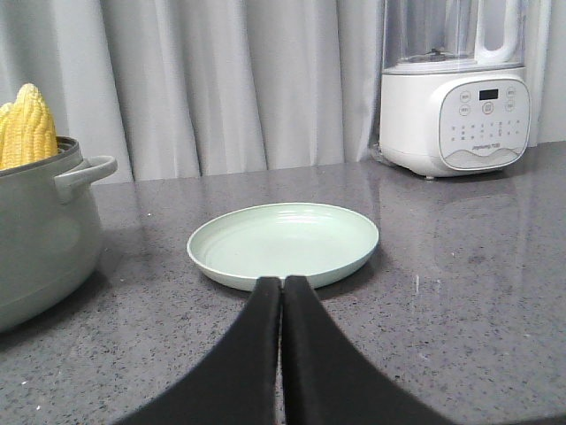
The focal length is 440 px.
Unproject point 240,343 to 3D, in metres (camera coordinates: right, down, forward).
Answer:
(-0.008, 0.027, 0.082)

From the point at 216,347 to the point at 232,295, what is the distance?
13.14 inches

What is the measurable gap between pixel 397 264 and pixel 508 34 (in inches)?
17.83

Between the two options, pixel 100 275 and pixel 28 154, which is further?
pixel 100 275

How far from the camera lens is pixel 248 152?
2.794 feet

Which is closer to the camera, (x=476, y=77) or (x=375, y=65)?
(x=476, y=77)

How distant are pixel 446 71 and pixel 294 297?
0.645m

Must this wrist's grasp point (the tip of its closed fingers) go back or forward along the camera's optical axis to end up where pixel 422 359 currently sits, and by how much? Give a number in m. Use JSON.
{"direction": "forward", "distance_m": 0.191}

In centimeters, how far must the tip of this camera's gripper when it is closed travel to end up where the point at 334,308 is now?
26.7

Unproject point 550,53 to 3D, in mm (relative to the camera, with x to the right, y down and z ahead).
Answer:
(521, -288, 864)

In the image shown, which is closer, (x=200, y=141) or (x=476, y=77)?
(x=476, y=77)

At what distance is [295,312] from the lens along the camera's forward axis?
9.6cm

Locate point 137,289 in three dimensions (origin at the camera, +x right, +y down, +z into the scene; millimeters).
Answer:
(-143, 88, 432)

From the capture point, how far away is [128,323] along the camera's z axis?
0.377 metres

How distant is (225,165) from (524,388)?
26.27 inches

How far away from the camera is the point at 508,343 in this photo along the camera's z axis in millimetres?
322

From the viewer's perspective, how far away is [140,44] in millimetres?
782

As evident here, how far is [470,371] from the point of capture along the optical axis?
0.297 m

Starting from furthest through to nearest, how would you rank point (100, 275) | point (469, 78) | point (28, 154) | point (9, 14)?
point (9, 14), point (469, 78), point (100, 275), point (28, 154)

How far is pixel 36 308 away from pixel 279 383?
0.725 ft

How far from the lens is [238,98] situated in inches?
31.93

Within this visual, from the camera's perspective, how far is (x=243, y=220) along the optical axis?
0.541m

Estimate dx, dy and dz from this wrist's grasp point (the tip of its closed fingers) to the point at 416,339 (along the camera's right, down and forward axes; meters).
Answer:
(0.099, 0.074, 0.211)

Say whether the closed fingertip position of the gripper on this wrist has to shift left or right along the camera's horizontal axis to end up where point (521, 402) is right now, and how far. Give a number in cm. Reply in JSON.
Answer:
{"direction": "right", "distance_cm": 14.4}

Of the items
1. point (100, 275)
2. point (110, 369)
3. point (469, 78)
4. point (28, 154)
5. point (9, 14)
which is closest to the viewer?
point (110, 369)

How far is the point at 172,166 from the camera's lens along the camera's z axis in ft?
2.770

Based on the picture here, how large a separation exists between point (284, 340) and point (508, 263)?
40.6 cm
